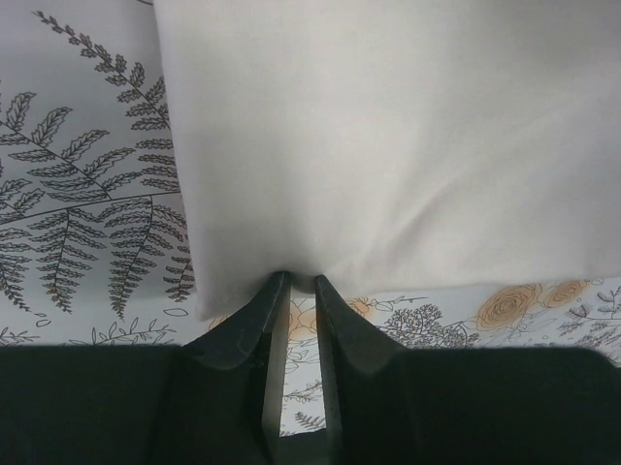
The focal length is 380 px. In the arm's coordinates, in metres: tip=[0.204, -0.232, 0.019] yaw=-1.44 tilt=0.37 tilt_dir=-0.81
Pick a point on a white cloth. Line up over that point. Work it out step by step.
White cloth: pixel (386, 144)
Going straight down, the gripper lands at: (299, 281)
Gap right in the picture ≈ 0.028 m
Gap up in the picture ≈ 0.055 m
Picture right, in the arm's axes = (cos(yaw), sin(yaw)) = (cos(-1.44), sin(-1.44)) = (0.130, -0.991)
Picture up, in the arm's axes = (-sin(yaw), cos(yaw)) = (0.991, 0.130)
Move = gap right · picture right + gap up · picture up = 0.028 · (0.130, -0.991) + 0.055 · (0.991, 0.130) = (0.058, -0.021) m
Goal = tip + move = (0.204, -0.232) + (0.058, -0.021) = (0.262, -0.253) m
Distance to move = √(0.058² + (-0.021)²) = 0.062 m
Lined up before the move (within 0.02 m)? 0.062 ≥ 0.02, so no
